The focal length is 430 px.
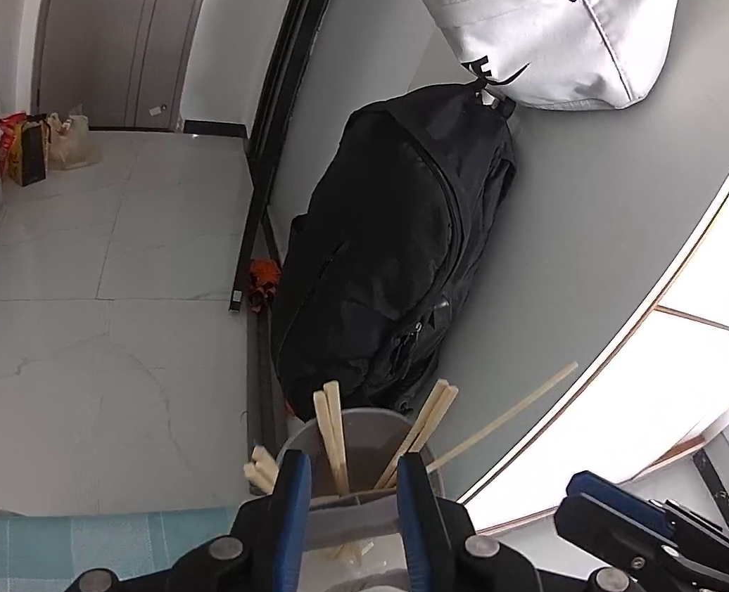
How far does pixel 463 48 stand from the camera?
1.013ft

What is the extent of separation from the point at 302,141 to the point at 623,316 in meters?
1.048

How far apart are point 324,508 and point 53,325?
1.005 m

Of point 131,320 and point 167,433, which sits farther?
point 131,320

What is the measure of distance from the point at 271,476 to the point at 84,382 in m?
0.850

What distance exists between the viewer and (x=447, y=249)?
39.3 cm

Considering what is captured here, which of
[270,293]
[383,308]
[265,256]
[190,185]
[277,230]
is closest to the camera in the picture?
[383,308]

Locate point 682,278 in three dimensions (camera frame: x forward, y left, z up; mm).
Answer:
(306, -277, 27)

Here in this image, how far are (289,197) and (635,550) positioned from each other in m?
1.243

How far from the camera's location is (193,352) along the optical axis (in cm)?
97.7

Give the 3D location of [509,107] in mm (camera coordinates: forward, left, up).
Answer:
(412, -152, 203)

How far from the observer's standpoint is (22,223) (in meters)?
1.127

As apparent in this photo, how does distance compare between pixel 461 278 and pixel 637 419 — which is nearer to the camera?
pixel 461 278

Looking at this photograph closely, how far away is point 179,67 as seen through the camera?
1876 millimetres

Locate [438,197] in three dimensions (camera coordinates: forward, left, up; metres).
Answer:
(0.384, -0.066, 0.091)

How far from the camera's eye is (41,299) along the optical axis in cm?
92.5

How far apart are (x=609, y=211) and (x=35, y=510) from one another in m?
0.957

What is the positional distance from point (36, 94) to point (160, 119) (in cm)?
75.4

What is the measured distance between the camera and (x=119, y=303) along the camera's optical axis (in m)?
1.019

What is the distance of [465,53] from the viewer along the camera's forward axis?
12.28 inches

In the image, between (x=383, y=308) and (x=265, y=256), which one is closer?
(x=383, y=308)

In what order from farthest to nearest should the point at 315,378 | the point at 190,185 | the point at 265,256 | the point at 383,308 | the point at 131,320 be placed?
the point at 190,185
the point at 265,256
the point at 131,320
the point at 315,378
the point at 383,308

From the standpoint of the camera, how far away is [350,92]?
89.7 centimetres
